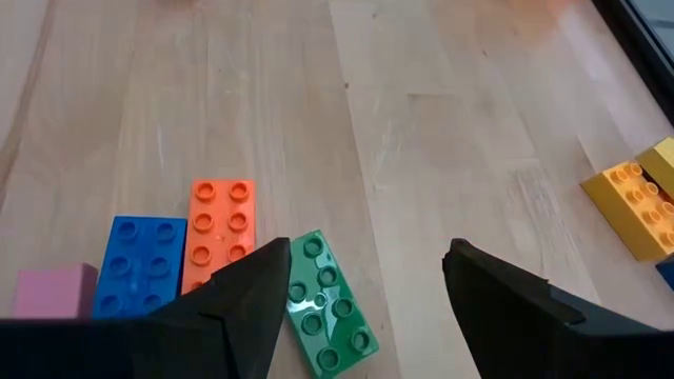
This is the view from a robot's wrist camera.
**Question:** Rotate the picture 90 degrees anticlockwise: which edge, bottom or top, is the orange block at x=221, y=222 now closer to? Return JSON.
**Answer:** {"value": "bottom"}

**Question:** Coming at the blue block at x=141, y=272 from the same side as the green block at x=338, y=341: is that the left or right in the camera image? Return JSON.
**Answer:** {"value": "right"}

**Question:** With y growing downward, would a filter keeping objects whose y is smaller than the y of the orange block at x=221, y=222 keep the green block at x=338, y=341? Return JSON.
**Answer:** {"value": "no"}

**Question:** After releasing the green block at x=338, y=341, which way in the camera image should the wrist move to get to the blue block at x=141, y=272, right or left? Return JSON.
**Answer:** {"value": "left"}

